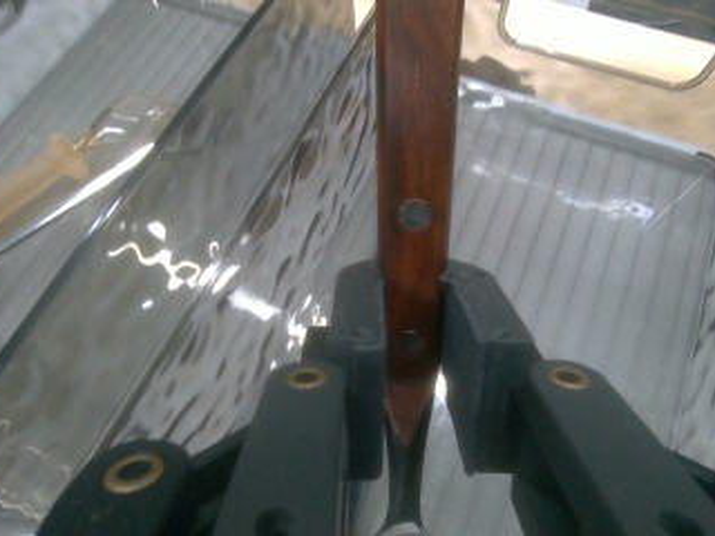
Q1. Estimate the distance from the camera to the surface at (77, 224).
A1. about 22.2 cm

Q2. How far is the surface at (327, 70) beyond the surface at (302, 32) as seen from the camera?
A2. about 3.4 cm

Q3. What's the distance to the wooden-handled fork seen at (416, 168) from the camera position?
A3. about 7.8 cm

Q4. Determine the distance from the wooden-handled fork seen at (416, 168) to the surface at (492, 255).
A4. about 13.8 cm

Q5. From the camera's point of view, is the surface at (492, 255) or the surface at (251, 34) farther away?
A5. the surface at (492, 255)

Q6. Estimate the distance from the camera to the surface at (318, 211).
A6. about 17.9 cm

Q7. Estimate the camera's range to the surface at (144, 291).
A7. about 16.3 cm

